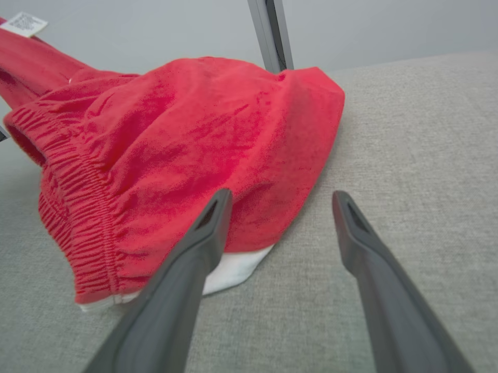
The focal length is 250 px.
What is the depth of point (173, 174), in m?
0.141
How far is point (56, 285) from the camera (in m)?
0.159
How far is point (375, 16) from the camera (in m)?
0.529
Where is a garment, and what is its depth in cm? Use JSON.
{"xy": [177, 144], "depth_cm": 14.2}
